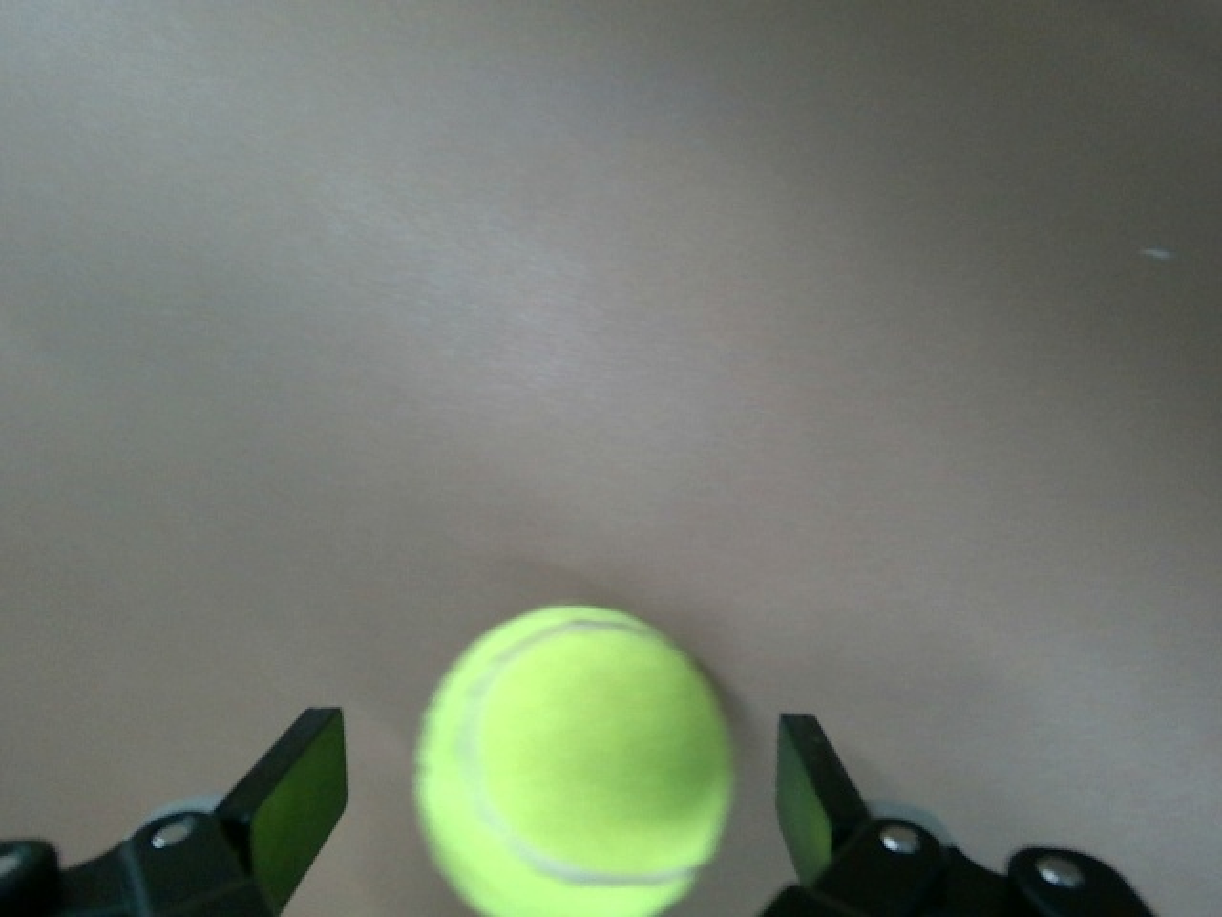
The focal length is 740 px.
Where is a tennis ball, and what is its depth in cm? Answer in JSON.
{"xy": [575, 774], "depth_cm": 18.3}
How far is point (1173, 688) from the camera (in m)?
0.183
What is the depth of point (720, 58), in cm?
20.7
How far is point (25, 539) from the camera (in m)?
0.220
